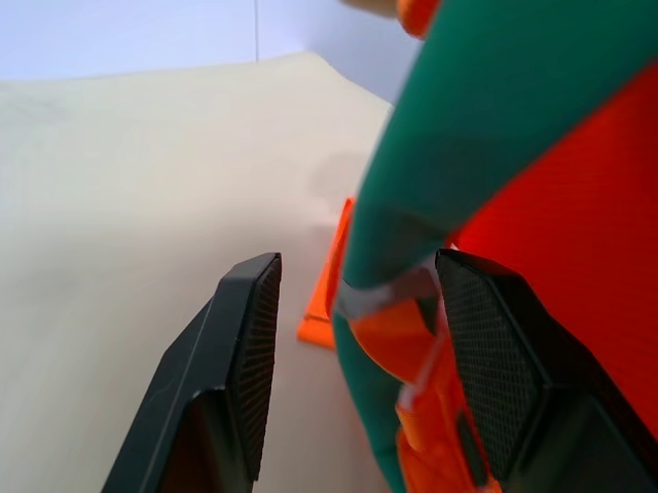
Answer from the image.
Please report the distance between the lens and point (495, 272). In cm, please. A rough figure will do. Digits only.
8
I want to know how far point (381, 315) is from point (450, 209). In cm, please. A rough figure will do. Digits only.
4
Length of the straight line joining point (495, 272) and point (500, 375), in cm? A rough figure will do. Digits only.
2
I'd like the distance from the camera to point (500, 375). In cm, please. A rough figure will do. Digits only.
7
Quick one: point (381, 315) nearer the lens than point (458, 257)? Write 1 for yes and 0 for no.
0
